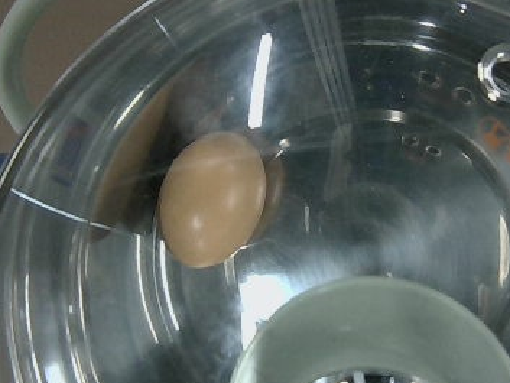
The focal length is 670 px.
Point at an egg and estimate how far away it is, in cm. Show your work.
Position in the image: (214, 188)
Edges: (213, 133), (213, 265)
Span in the image = 265 − 133 = 132 px
Physical span ≈ 5.5 cm
Distance from the camera = focal length × physical span / span in the image = 670 × 5.5 / 132 = 27.9 cm
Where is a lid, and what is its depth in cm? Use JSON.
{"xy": [493, 192], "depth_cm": 28.5}
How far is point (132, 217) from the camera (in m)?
0.26
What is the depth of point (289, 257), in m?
0.30
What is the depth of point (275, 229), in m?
0.30
